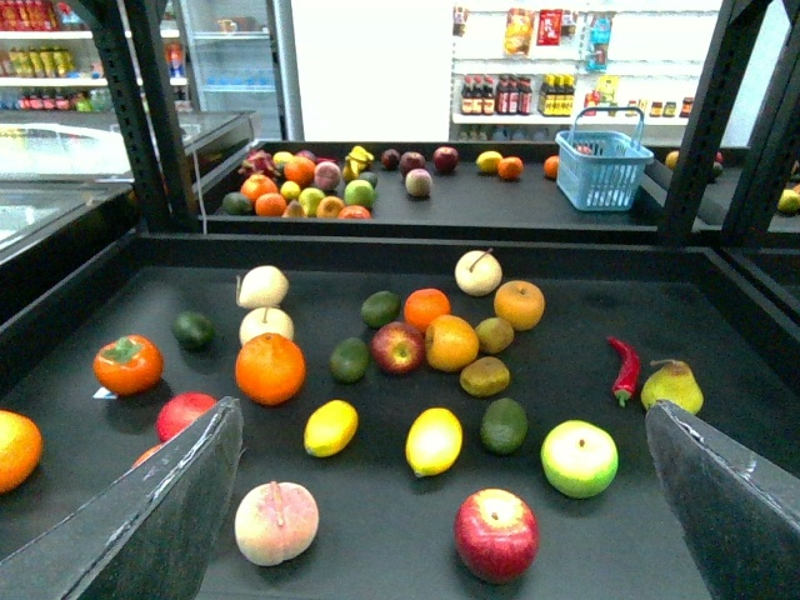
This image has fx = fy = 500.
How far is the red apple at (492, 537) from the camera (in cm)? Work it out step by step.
Real span ≈ 8.1 cm
Opposite edges: (466, 564), (525, 505)
Apparent span = √((525 − 466)² + (564 − 505)²) = 83 px
Distance = focal length × real span ÷ apparent span = 500 × 8.1 ÷ 83 = 48.8 cm
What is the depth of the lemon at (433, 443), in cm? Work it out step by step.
Real span ≈ 8.1 cm
Opposite edges: (433, 408), (433, 474)
Apparent span = 474 − 408 = 66 px
Distance = focal length × real span ÷ apparent span = 500 × 8.1 ÷ 66 = 61.4 cm
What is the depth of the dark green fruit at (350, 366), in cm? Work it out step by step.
Real span ≈ 6.9 cm
Opposite edges: (350, 338), (350, 383)
Apparent span = 383 − 338 = 45 px
Distance = focal length × real span ÷ apparent span = 500 × 6.9 ÷ 45 = 76.7 cm
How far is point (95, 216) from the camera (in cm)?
96.4
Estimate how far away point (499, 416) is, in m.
0.63
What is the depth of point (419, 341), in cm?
75.4
